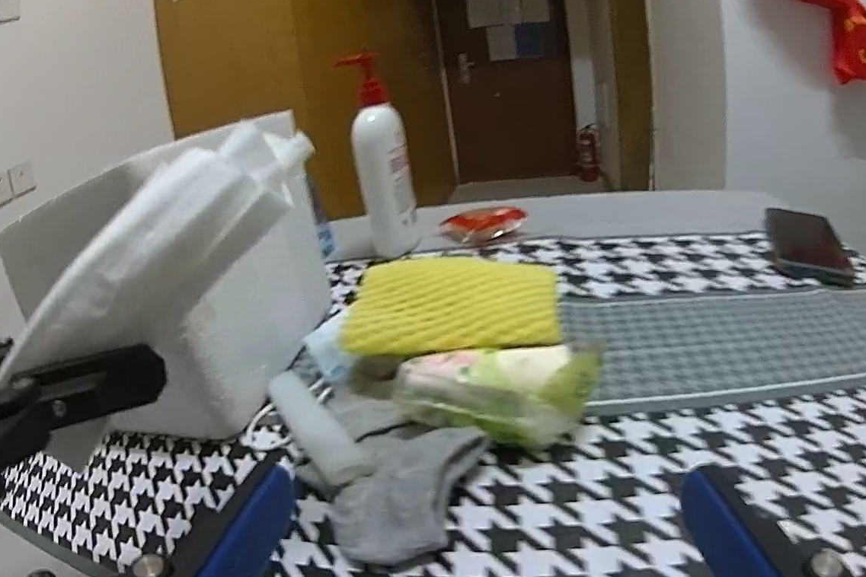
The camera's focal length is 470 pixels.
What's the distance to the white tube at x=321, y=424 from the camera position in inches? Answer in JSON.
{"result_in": 8}
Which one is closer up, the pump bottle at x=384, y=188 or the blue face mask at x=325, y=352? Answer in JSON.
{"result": "blue face mask"}
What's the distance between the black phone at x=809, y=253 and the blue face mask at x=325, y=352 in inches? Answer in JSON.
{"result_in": 15}
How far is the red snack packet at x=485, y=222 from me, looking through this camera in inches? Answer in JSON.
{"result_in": 17}
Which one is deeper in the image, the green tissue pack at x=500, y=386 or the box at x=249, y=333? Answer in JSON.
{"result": "box"}
